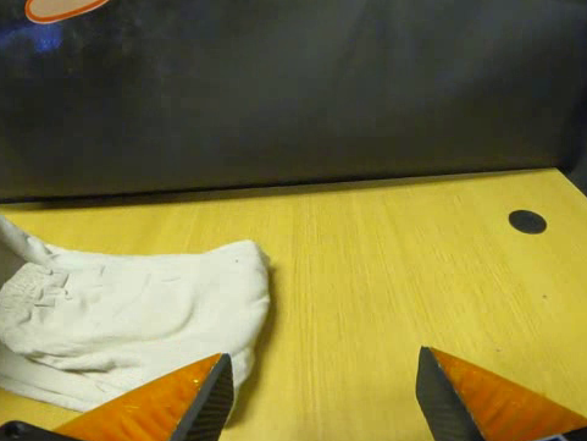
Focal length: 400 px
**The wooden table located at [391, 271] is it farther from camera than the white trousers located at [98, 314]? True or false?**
True.

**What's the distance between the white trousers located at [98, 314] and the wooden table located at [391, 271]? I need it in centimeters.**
Approx. 32.8 centimeters.

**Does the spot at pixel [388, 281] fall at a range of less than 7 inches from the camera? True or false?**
False.

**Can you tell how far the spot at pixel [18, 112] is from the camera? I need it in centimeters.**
Approx. 45.8 centimeters.

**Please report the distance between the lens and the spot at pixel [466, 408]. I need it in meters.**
Approx. 0.100 meters.

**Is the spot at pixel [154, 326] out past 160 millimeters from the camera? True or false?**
True.

